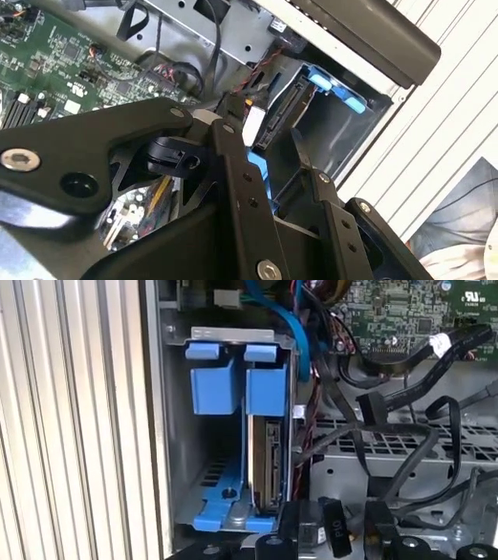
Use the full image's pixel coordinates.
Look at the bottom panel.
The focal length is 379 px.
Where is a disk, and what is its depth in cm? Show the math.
Pixel: (265, 465)
Edges: (252, 464), (279, 464)
Size in the image = 279 − 252 = 27 px
Physical size ≈ 1.6 cm
Depth = focal length × physical size / size in the image = 379 × 1.6 / 27 = 22.5 cm
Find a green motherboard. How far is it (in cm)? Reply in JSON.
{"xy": [425, 290], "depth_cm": 31.7}
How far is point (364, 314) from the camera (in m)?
0.32
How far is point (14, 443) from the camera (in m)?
0.39
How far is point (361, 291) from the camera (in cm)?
31.9
